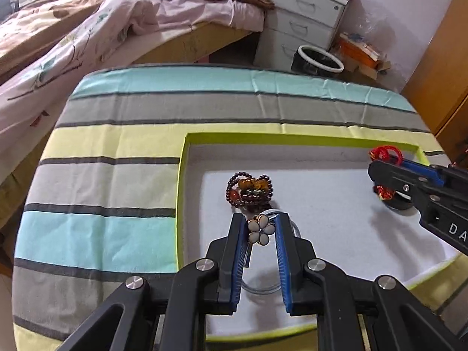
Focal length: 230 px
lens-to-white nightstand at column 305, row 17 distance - 101.3 cm
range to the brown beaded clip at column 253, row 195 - 16.5 cm
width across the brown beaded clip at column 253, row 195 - 3.5 cm
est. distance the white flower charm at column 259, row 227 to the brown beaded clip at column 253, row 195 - 4.9 cm
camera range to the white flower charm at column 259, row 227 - 11.8 cm
